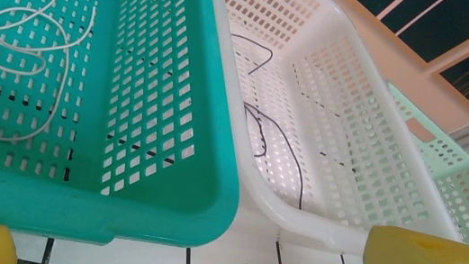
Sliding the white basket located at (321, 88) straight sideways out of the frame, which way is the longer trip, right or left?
Left
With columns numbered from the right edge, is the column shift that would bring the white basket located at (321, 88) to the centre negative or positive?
Positive
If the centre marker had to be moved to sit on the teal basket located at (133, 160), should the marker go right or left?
Left
